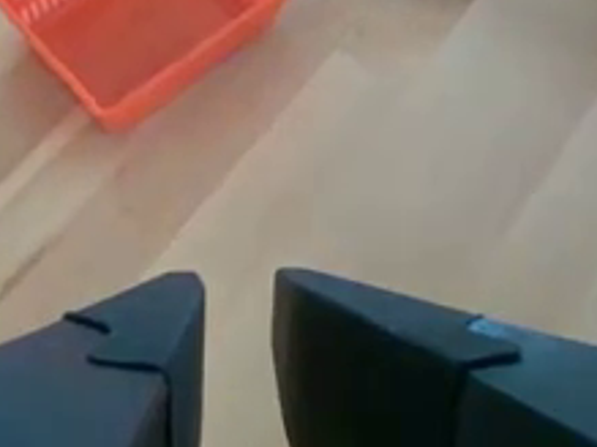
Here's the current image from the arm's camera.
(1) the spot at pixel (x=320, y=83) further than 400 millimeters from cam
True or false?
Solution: True.
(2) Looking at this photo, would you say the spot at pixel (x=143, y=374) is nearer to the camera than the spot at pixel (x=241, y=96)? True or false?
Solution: True.
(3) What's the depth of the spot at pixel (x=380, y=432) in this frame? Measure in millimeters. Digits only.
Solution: 70
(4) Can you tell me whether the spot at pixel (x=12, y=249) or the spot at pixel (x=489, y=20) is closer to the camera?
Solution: spot at pixel (x=12, y=249)
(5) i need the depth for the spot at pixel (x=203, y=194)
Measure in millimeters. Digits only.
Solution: 501
